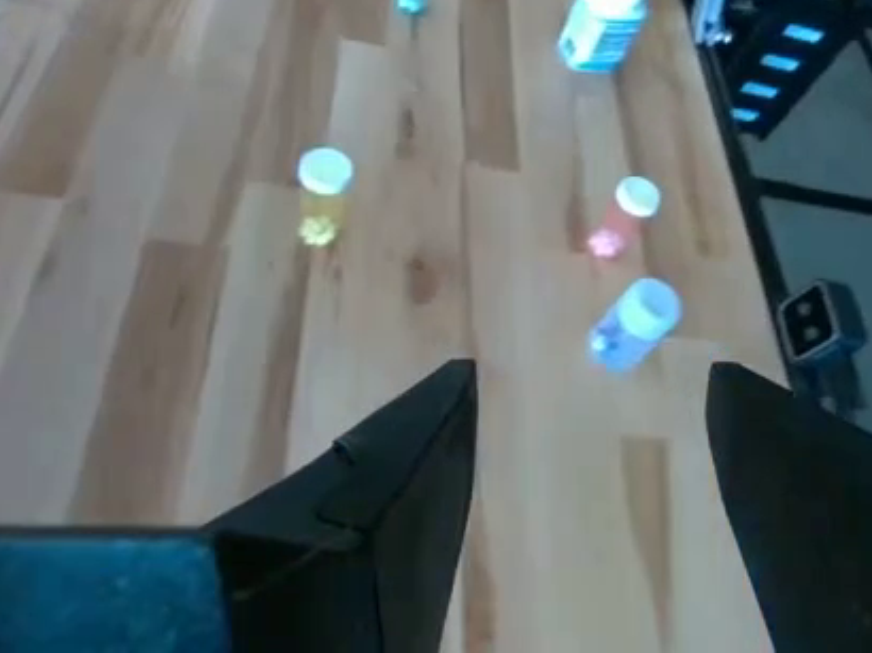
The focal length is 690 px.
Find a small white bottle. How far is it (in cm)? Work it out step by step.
Location: (607, 15)
Opposite edges: (577, 2), (636, 31)
Apparent span = sqrt((636 - 577)^2 + (31 - 2)^2) = 66 px
Physical span: about 5.1 cm
Depth = focal length * physical span / apparent span = 690 * 5.1 / 66 = 53.3 cm
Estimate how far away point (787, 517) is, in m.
0.081
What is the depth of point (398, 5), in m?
0.538
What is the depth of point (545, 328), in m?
0.424
